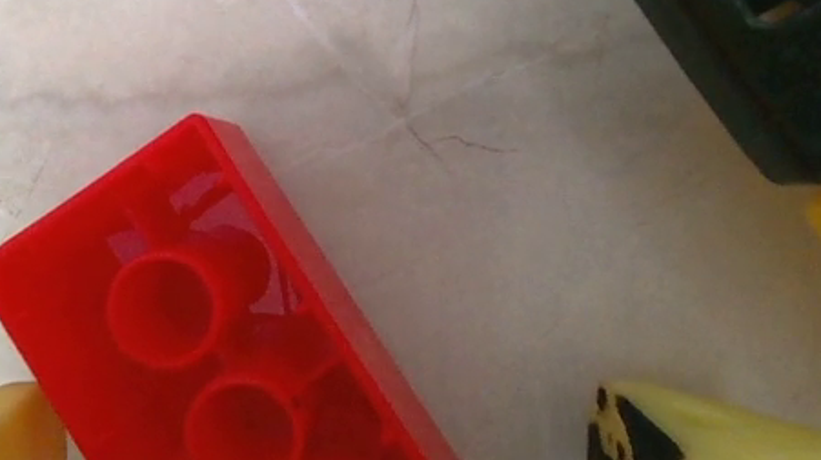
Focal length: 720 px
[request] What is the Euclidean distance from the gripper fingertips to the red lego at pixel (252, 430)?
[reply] 1.7 cm
